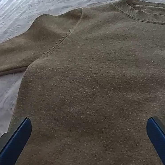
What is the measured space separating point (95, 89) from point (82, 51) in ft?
0.23

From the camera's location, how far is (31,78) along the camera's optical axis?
0.21 m

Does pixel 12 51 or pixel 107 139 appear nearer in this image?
pixel 107 139

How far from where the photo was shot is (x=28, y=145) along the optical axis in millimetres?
159

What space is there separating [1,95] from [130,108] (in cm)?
22.4

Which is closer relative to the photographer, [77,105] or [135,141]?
[135,141]

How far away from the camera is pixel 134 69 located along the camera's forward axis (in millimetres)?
173

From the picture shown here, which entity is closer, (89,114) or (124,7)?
(89,114)

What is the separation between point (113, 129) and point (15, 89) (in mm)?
180

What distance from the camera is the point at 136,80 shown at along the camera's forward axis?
16.3 centimetres

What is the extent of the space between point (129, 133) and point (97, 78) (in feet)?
0.26

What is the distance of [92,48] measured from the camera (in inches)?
8.25

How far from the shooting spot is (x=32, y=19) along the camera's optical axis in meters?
0.36

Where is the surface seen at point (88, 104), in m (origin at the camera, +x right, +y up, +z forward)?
(0.007, -0.027, 0.165)

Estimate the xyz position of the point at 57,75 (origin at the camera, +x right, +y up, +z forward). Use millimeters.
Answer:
(-37, 10, 198)

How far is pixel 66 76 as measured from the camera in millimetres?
193

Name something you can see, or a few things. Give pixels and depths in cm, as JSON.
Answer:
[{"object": "brown sweater", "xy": [137, 83], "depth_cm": 16.1}]

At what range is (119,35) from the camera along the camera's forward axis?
21.3cm
